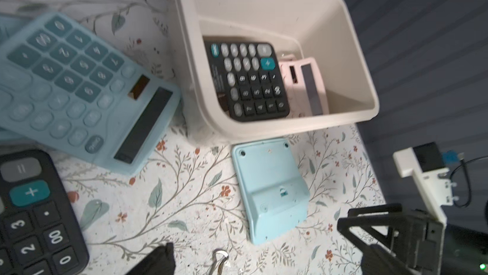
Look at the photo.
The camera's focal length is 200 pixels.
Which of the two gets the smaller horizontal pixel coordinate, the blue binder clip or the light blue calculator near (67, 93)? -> The light blue calculator.
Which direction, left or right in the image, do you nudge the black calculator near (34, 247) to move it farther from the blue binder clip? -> Left.
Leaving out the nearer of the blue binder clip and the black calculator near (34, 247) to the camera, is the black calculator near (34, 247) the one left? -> No.
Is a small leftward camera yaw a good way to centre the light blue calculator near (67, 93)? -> Yes.
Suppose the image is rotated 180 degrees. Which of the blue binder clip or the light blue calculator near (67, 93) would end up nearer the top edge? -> The blue binder clip.
